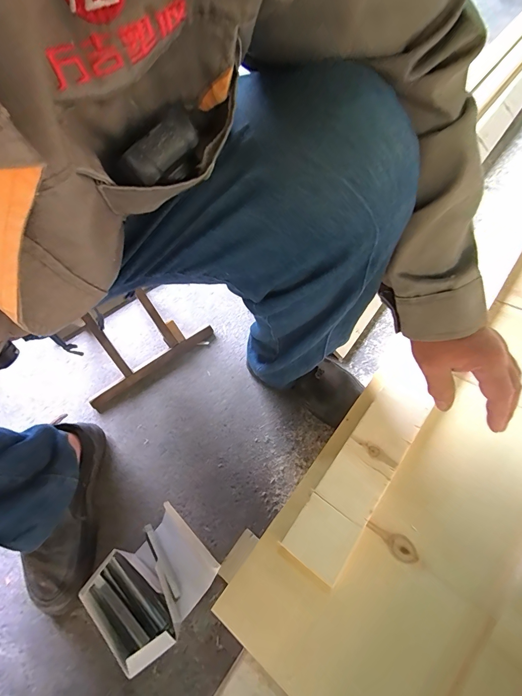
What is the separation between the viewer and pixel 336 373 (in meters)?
0.615

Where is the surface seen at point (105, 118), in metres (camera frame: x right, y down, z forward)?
(-0.083, -0.122, 0.175)

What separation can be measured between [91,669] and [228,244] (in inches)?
23.76

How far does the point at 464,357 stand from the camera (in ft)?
1.103

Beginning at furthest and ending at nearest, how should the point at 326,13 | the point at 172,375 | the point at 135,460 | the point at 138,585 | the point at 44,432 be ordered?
the point at 172,375 > the point at 135,460 > the point at 44,432 > the point at 138,585 > the point at 326,13

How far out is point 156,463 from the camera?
604mm

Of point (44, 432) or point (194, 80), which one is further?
point (44, 432)

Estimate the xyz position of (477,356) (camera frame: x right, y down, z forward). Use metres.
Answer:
(0.218, 0.008, 0.333)

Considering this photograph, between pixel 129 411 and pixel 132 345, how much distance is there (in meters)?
0.152

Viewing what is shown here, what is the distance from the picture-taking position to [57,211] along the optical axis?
0.166 meters

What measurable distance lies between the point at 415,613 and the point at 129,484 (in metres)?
0.463

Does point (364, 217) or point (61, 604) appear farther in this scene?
point (61, 604)

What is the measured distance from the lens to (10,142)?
11.0cm

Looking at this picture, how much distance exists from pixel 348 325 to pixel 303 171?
24.9 centimetres

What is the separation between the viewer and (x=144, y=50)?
140 mm

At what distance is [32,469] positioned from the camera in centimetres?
46.9

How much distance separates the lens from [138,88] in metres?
0.176

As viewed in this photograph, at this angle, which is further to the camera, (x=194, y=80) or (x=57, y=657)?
(x=57, y=657)

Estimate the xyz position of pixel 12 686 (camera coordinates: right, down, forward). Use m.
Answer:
(-0.342, 0.466, 0.455)

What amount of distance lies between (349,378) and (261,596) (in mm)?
364

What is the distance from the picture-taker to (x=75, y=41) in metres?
0.132

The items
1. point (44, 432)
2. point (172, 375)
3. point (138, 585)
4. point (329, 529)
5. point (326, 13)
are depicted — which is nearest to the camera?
point (326, 13)

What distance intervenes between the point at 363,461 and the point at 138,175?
422 millimetres
